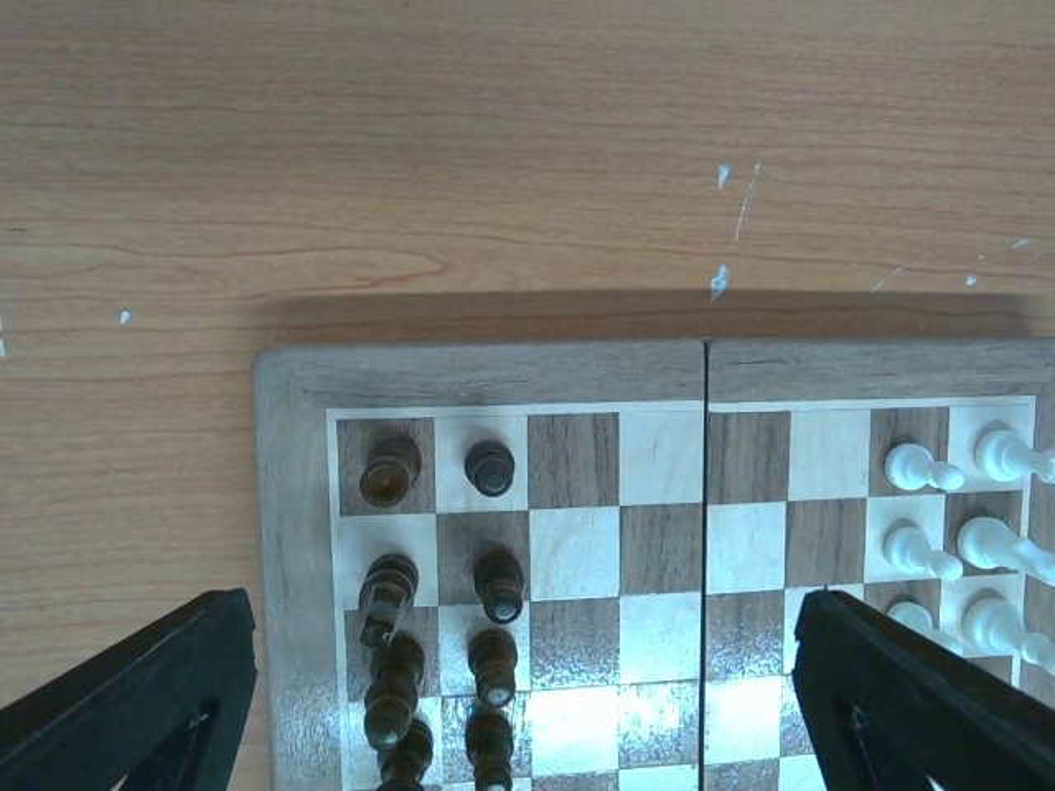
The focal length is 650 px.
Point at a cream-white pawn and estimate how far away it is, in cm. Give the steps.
Position in the image: (910, 465)
Edge pixels: (886, 467), (956, 467)
Span in the image = 956 − 886 = 70 px
Physical span ≈ 2.3 cm
Depth = focal length × physical span ÷ span in the image = 650 × 2.3 ÷ 70 = 21.4 cm
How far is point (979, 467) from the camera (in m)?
0.222
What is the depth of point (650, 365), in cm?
20.8
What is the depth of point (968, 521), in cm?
22.5
